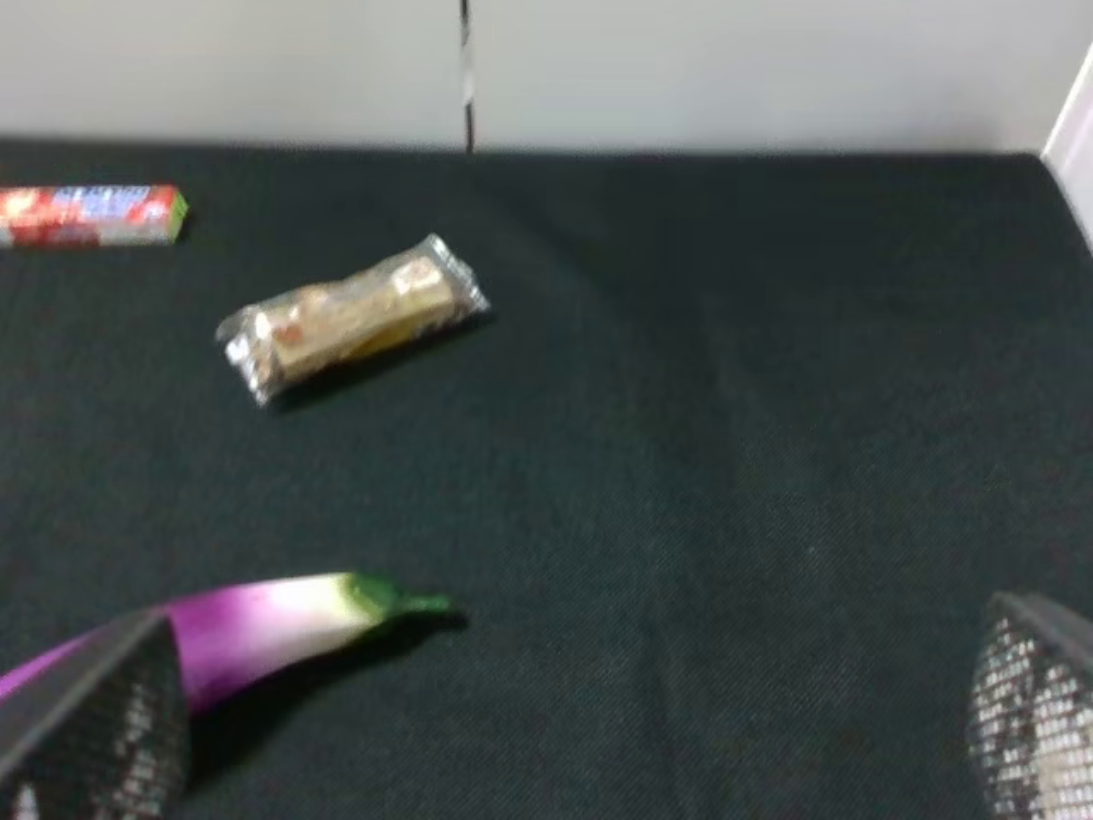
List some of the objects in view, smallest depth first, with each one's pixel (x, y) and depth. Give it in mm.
- wrapped snack bar: [277, 344]; 497 mm
- red candy pack: [79, 216]; 579 mm

